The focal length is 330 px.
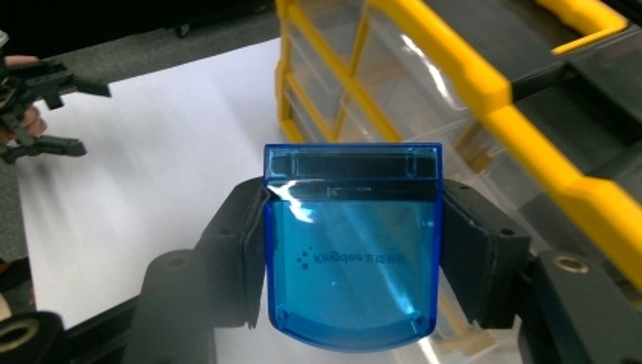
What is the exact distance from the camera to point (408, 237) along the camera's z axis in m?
0.088

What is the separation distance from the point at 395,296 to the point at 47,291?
18.33 inches

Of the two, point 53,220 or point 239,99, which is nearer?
point 53,220

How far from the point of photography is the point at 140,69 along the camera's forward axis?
1511mm

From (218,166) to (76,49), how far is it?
1420 millimetres

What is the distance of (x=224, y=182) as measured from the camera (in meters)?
0.479

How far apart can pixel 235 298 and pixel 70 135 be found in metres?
0.563

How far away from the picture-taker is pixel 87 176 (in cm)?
46.3

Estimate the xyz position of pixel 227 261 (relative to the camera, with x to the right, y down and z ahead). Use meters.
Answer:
(-0.019, 0.017, 0.069)

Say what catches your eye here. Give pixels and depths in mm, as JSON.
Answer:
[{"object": "blue case", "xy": [352, 251], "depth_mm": 88}, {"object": "organizer", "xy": [455, 64], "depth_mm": 188}]

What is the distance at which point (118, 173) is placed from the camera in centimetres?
47.0

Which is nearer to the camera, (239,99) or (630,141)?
(630,141)

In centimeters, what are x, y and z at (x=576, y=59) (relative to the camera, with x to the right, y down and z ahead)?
(15.0, -7.1, 19.2)

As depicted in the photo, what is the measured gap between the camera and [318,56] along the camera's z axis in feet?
1.106

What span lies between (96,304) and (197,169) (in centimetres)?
20.9

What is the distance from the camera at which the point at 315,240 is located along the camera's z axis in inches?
3.49

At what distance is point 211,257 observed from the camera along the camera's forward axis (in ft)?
0.226

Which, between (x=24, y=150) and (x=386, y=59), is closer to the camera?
(x=386, y=59)
